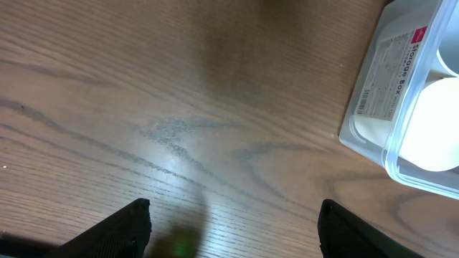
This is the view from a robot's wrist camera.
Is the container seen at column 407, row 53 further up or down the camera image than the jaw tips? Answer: Up
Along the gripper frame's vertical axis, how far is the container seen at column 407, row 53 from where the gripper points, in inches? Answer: 1.8in up
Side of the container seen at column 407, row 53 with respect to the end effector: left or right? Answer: Right
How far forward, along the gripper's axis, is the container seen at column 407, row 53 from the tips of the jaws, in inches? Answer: 4.9in
